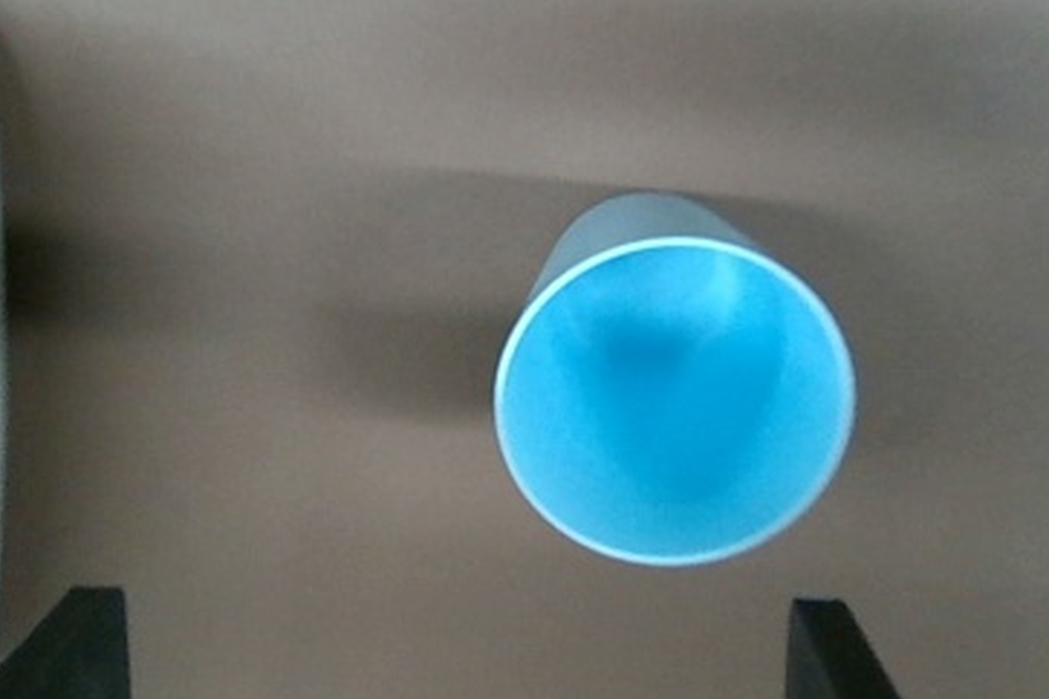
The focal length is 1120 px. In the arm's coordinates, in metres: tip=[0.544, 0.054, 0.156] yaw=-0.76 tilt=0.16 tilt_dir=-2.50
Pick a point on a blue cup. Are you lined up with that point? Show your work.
Blue cup: pixel (677, 374)
Going straight down, the gripper lands at: (507, 314)
Offset right in the picture ≈ 0.049 m
Offset up in the picture ≈ -0.017 m
Picture right, in the arm's axes = (cos(yaw), sin(yaw)) = (cos(-0.76), sin(-0.76)) = (0.725, -0.689)
Picture up, in the arm's axes = (-sin(yaw), cos(yaw)) = (0.689, 0.725)
Move = offset right · picture right + offset up · picture up = 0.049 · (0.725, -0.689) + (-0.017) · (0.689, 0.725) = (0.024, -0.046) m
New position = tip + move = (0.544, 0.054) + (0.024, -0.046) = (0.568, 0.008) m
Distance to move = √(0.024² + (-0.046)²) = 0.052 m
Lined up (within 0.02 m)? 0.052 ≥ 0.02, so no
